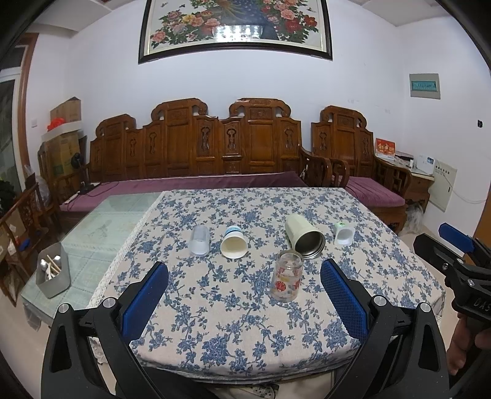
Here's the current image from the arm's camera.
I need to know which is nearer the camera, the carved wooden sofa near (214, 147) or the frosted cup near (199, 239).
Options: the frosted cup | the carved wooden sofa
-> the frosted cup
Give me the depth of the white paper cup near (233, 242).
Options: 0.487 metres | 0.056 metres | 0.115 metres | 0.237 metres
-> 0.487 metres
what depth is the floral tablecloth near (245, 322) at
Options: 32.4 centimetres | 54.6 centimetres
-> 32.4 centimetres
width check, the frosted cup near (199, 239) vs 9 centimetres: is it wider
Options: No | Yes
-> No
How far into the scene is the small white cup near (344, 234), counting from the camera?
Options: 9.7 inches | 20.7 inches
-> 20.7 inches
